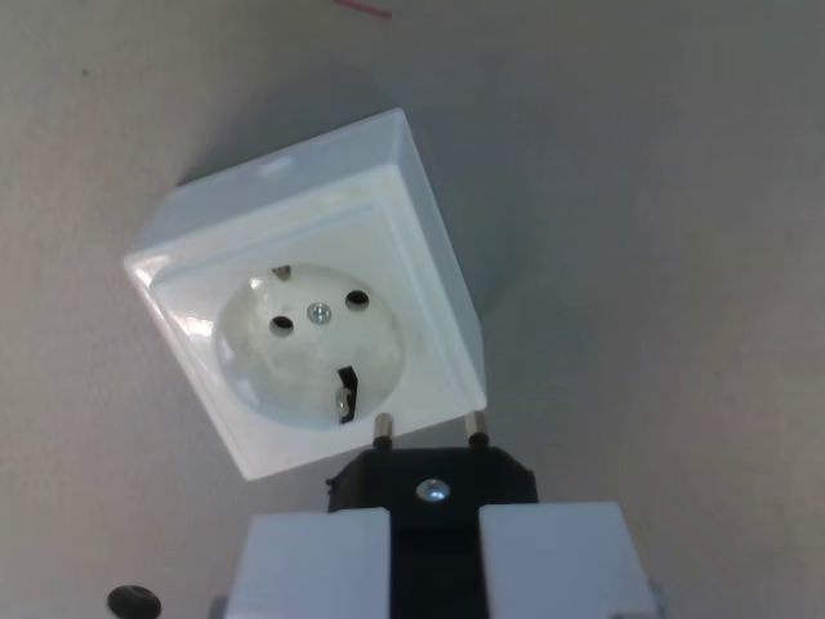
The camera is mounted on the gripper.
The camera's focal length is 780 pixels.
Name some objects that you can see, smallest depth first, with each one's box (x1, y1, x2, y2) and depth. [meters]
- white power socket: [124, 110, 486, 480], 0.166 m
- black plastic part: [338, 366, 358, 424], 0.176 m

